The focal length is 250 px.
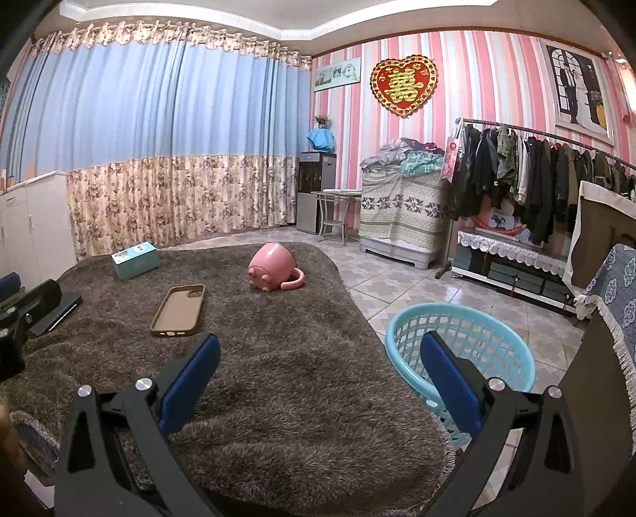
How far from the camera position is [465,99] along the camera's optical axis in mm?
1669

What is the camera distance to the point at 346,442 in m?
0.17

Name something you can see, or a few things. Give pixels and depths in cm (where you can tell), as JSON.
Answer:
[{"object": "phone case", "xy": [179, 310], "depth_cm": 34.6}, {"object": "teal box", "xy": [136, 259], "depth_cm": 43.6}, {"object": "covered chair", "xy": [612, 302]}, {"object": "clothes rack", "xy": [537, 175]}, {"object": "low cabinet", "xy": [513, 263], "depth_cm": 148.0}, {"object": "light-blue basket", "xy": [461, 350], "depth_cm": 39.9}]

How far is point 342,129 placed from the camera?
2.76m

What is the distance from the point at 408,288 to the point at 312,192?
5.625 ft

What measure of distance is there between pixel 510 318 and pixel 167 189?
3.13 meters

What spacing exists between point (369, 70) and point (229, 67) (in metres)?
1.65

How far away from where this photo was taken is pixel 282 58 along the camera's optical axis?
2397 millimetres

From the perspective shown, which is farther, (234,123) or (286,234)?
(286,234)

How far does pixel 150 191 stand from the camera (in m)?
1.94

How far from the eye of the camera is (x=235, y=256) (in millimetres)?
558

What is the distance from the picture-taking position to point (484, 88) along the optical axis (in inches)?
58.56

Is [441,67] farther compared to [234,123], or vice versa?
[234,123]

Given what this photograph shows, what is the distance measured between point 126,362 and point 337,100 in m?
3.33

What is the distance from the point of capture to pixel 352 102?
2.54 m

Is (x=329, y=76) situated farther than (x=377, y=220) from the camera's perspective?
Yes

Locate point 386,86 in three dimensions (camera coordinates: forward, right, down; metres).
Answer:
(2.189, 0.761, -1.981)

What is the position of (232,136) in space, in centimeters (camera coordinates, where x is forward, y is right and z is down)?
(239.5, -98.1, -140.9)
